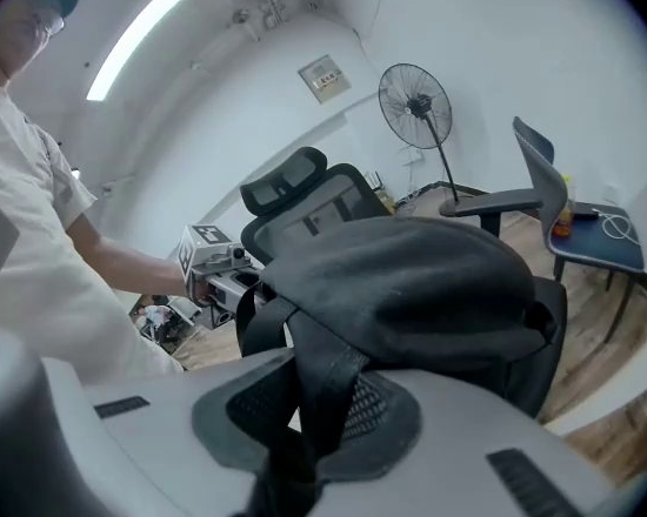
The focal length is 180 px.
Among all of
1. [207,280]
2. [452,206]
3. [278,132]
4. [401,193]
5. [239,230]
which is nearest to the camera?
[207,280]

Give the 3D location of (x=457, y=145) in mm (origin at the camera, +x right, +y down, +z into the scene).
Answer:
(1379, -1168, 1419)

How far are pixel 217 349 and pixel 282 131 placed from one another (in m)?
3.015

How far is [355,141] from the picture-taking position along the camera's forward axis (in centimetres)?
210.2

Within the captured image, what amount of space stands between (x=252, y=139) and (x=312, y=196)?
7.131 ft

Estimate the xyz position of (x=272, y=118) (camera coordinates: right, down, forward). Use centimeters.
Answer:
(-64.7, -184.3, 192.7)

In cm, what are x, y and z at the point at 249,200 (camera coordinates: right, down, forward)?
(-25.2, -20.3, 57.1)

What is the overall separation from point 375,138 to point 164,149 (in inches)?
127.34

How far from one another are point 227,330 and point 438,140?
3332mm

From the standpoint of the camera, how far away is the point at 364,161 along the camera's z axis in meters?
2.222

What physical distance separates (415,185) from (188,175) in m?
3.425

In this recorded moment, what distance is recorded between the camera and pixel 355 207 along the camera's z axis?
64.7 cm

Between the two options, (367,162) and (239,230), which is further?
(239,230)

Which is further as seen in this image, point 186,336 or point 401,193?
point 186,336

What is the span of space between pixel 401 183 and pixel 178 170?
3.429 metres

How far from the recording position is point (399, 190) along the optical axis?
93.23 inches

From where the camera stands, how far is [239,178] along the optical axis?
2303 millimetres

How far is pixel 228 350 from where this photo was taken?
1.808m

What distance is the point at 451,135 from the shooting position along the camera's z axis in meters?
1.415

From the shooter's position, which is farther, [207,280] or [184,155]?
[184,155]

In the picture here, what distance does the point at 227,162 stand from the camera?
2189 mm

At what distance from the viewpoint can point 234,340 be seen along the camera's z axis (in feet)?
6.311

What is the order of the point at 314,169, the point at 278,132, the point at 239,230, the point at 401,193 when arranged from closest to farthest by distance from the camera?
the point at 314,169 → the point at 278,132 → the point at 401,193 → the point at 239,230
